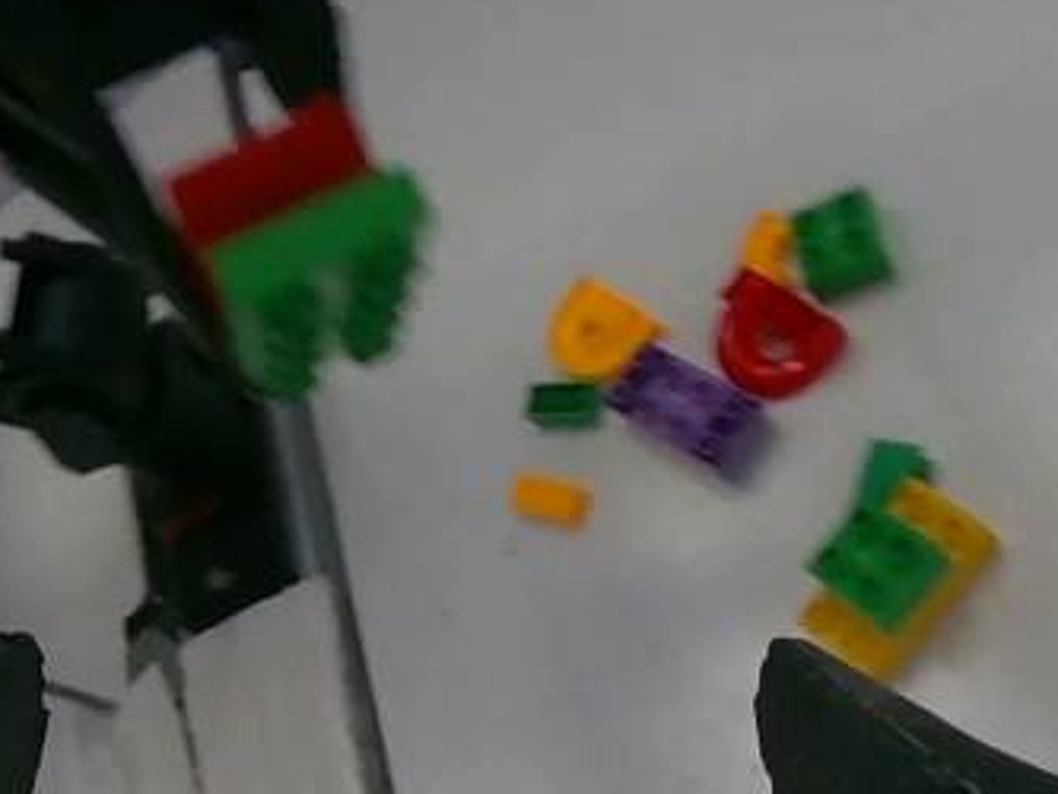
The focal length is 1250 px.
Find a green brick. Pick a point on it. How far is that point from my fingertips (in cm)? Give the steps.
Where the fingertips would meet: at (397, 663), depth ≈ 14.9 cm
Green brick: at (878, 563), depth ≈ 39.8 cm
Forward = object depth - fingertip depth = 39.8 - 14.9 = 24.9 cm
Right of the fingertips ≈ 14.5 cm
Down from the fingertips ≈ -0.1 cm
Total distance = √(forward² + right² + down²) = √(24.9² + 14.5² + (-0.1)²) = 28.8 cm
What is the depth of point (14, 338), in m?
0.52
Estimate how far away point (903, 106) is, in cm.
49.1
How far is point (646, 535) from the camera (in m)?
0.49
